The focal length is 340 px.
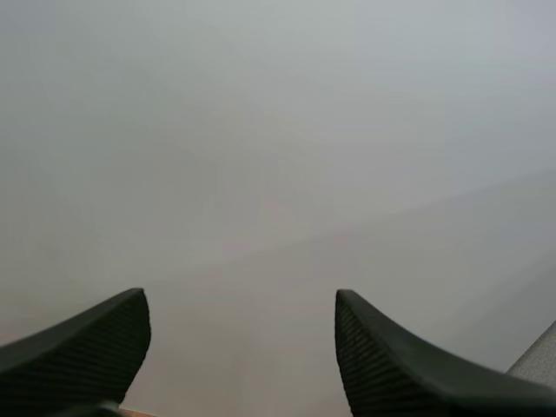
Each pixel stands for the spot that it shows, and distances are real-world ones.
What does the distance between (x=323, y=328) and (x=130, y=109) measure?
1.117 ft

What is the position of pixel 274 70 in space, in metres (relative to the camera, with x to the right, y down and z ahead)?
(-0.005, -0.124, 0.295)

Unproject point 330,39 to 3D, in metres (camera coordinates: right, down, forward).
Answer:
(0.043, -0.146, 0.283)

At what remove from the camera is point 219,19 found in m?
0.28

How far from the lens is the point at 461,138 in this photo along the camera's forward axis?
320 millimetres

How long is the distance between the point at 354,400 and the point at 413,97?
11.08 inches

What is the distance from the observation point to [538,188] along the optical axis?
34.2cm

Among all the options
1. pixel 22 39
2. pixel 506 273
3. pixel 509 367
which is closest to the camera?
pixel 22 39

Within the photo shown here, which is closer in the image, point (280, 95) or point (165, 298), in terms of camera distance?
point (280, 95)

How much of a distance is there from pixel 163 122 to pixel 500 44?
0.30m

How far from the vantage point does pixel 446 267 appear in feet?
1.28

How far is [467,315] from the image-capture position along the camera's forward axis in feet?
1.38

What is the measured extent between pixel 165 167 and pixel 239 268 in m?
0.14

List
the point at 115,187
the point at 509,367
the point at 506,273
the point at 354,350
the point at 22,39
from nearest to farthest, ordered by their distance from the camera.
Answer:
1. the point at 354,350
2. the point at 22,39
3. the point at 115,187
4. the point at 506,273
5. the point at 509,367

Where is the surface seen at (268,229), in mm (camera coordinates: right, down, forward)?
(-12, 20, 370)

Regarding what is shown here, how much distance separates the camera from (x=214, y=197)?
353mm

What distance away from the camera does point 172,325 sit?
44.1 cm

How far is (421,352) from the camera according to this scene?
70 mm

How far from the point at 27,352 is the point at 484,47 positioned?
1.163ft

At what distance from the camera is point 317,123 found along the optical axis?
0.32 m

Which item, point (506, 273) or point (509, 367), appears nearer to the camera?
point (506, 273)

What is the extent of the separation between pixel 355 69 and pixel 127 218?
27.9 centimetres
